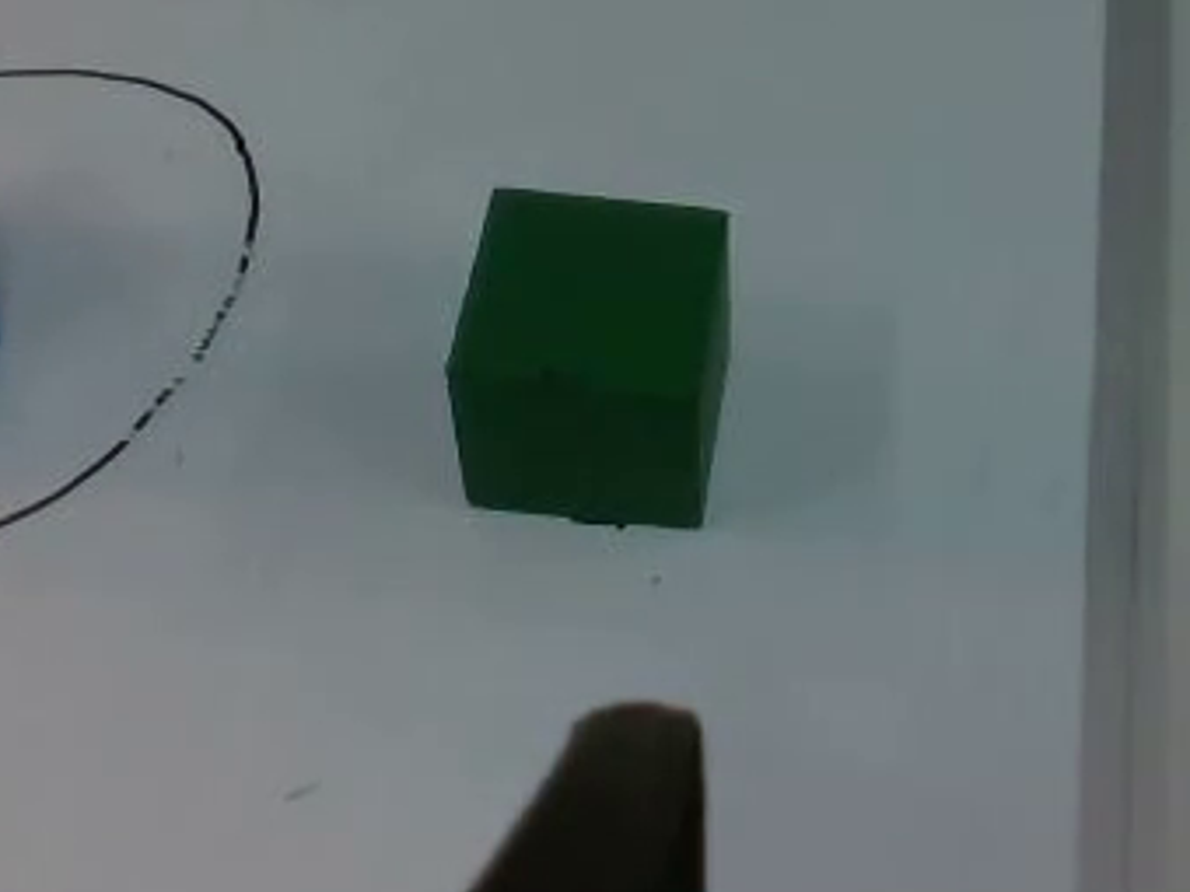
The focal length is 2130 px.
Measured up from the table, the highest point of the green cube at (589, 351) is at 5.3 cm.
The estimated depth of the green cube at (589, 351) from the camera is 41.4 cm.
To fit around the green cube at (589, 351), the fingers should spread 5.2 cm.
